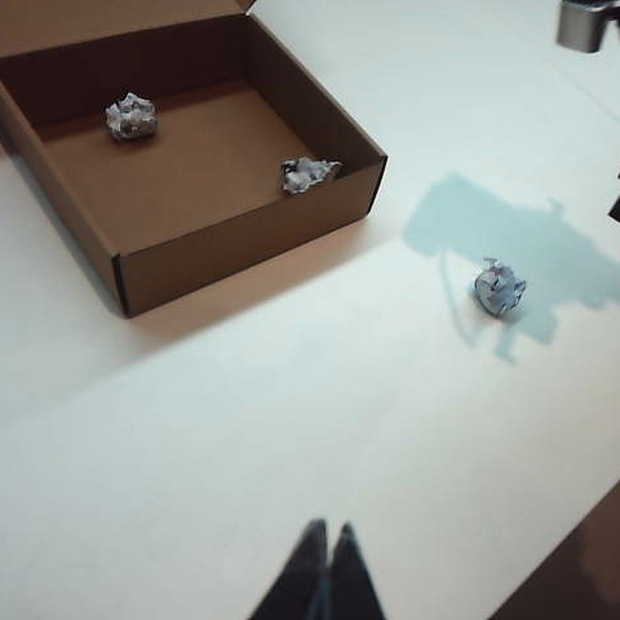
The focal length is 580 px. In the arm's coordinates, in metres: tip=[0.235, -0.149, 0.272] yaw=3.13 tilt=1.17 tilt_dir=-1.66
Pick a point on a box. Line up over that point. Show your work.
Box: pixel (178, 155)
Where the gripper would land: below the picture
Error right in the picture ≈ -0.124 m
Error up in the picture ≈ 0.354 m
Picture right, in the arm's axes = (cos(yaw), sin(yaw)) = (cos(3.13), sin(3.13)) = (-1.000, 0.012)
Picture up, in the arm's axes = (-sin(yaw), cos(yaw)) = (-0.012, -1.000)
Move = error right * picture right + error up * picture up = -0.124 * (-1.000, 0.012) + 0.354 * (-0.012, -1.000) = (0.120, -0.355) m
Target = tip + move = (0.235, -0.149) + (0.120, -0.355) = (0.355, -0.504) m
Length of the move = sqrt(0.120^2 + (-0.355)^2) = 0.375 m
Lined up already (within 0.02 m)? 0.375 >= 0.02, so no
